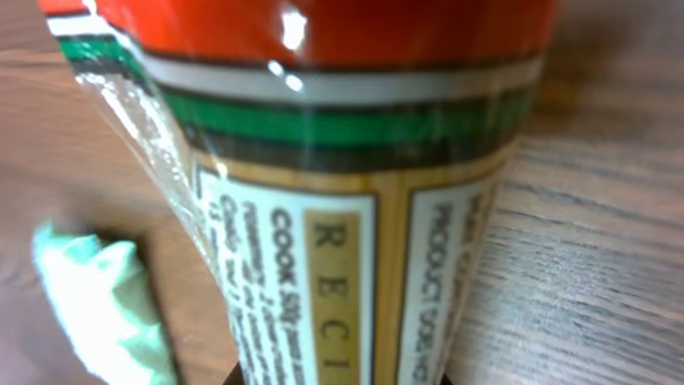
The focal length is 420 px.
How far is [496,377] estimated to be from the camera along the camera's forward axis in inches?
5.95

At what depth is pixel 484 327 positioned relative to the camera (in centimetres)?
14.6

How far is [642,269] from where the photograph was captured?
11.4 centimetres

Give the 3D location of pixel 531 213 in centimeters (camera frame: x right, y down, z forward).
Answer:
(5.7, 0.6, 12.4)

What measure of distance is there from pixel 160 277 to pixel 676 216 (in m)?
0.234

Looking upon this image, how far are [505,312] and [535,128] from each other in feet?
0.207

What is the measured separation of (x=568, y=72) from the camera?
0.106 meters

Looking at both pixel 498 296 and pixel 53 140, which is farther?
pixel 53 140

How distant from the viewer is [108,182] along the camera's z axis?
0.749 feet

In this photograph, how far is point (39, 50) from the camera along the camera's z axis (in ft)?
0.708

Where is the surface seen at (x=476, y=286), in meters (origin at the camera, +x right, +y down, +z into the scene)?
(0.046, 0.032, 0.142)

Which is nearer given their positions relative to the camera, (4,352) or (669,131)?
(669,131)

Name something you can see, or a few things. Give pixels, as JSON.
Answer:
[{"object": "pasta packet", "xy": [324, 214]}]

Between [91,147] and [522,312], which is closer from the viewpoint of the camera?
[522,312]

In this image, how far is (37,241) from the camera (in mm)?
245

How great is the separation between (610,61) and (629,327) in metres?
0.078

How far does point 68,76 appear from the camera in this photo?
8.31 inches
